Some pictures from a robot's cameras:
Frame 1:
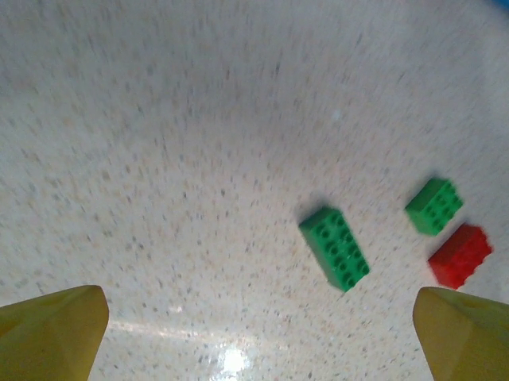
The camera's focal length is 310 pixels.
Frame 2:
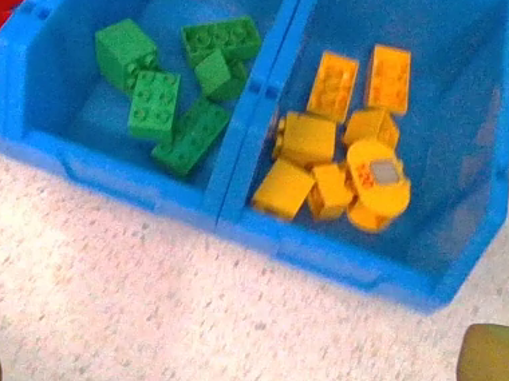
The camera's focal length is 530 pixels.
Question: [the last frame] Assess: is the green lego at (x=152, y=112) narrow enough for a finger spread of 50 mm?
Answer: Yep.

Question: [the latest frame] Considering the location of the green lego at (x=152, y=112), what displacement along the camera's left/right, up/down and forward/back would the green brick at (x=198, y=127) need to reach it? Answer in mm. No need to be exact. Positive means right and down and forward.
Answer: -33, -9, -26

